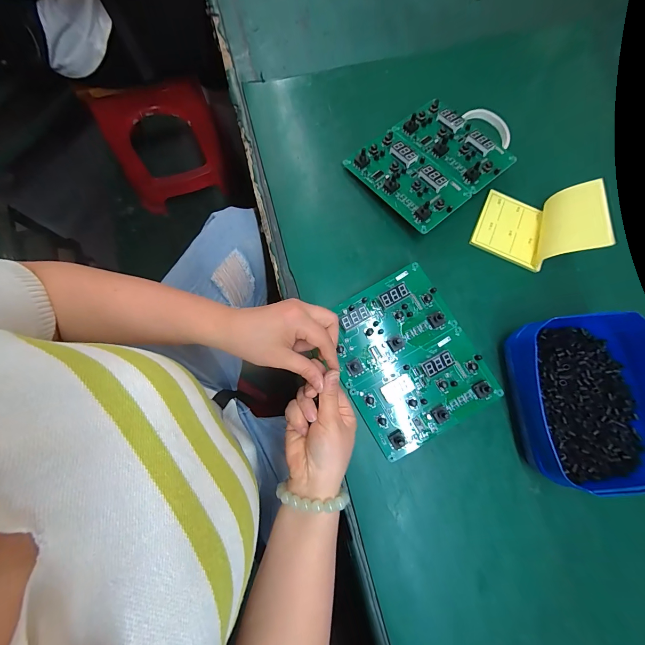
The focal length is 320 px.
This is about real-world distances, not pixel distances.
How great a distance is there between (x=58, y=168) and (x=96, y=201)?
168 mm

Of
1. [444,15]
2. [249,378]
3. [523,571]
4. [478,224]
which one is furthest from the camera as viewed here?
[249,378]

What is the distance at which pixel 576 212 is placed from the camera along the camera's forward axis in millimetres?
427

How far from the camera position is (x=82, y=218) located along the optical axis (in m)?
1.159

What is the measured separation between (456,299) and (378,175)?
213mm

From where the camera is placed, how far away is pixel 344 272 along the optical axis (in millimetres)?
440

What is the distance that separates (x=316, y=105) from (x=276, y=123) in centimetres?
7.5

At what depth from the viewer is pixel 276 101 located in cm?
49.8

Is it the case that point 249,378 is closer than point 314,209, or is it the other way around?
point 314,209

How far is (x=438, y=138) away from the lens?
0.482 meters

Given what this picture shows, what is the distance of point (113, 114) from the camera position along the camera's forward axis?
32.63 inches

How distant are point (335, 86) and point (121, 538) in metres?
0.624

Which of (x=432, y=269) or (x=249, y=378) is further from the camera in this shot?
(x=249, y=378)

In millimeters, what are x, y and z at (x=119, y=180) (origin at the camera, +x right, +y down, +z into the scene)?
(-737, -514, 1160)

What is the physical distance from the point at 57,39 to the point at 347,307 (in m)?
0.792

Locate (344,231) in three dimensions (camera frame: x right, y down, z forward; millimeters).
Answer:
(32, -131, 460)

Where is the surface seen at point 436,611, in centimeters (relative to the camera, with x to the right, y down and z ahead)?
(13.4, 34.1, 37.7)

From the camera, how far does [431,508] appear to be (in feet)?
1.280

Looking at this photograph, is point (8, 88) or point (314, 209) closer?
point (314, 209)

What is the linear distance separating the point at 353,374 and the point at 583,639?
0.399 metres

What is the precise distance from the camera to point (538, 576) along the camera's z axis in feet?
1.242

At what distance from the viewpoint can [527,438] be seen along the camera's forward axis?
1.297 ft

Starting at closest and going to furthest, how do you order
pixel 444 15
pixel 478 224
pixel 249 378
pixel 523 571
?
pixel 523 571 < pixel 478 224 < pixel 444 15 < pixel 249 378
